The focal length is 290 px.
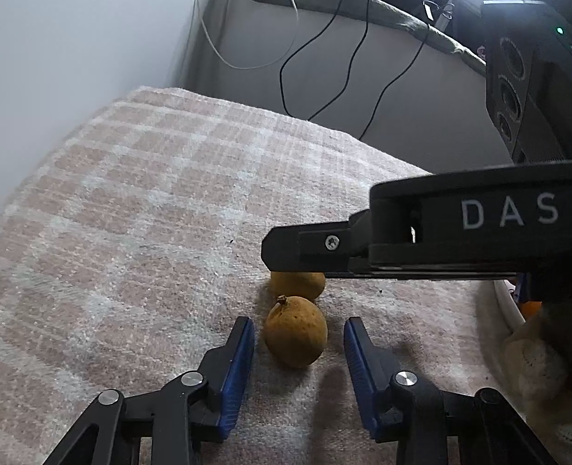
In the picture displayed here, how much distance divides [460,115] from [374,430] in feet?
2.112

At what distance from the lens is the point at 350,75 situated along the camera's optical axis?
1.546ft

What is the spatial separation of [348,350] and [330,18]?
522mm

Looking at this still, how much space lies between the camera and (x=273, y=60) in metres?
0.467

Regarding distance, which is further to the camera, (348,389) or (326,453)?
(348,389)

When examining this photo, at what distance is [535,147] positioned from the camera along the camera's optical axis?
3.04 inches

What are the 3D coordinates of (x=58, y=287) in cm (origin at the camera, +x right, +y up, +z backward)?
(-10.8, -2.3, -10.2)

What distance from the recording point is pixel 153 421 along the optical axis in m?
0.060

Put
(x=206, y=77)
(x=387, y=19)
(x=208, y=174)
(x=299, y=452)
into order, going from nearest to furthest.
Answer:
(x=299, y=452)
(x=208, y=174)
(x=387, y=19)
(x=206, y=77)

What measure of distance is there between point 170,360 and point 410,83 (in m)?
0.586

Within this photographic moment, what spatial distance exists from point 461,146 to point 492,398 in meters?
0.649

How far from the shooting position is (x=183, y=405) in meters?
0.064

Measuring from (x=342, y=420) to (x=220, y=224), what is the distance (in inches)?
4.68

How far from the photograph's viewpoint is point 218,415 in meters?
0.067

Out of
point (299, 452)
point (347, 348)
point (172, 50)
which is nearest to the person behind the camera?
point (299, 452)

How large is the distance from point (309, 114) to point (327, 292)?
466mm

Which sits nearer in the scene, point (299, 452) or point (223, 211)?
point (299, 452)

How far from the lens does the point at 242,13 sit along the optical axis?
41.2 cm

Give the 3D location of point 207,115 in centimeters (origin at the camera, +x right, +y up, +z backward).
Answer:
(-7.4, 10.9, -24.4)

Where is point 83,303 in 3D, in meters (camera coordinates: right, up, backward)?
(-0.091, -0.030, -0.102)

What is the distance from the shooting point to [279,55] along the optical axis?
0.458 meters

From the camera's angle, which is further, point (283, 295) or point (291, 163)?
point (291, 163)

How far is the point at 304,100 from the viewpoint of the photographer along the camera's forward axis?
512mm
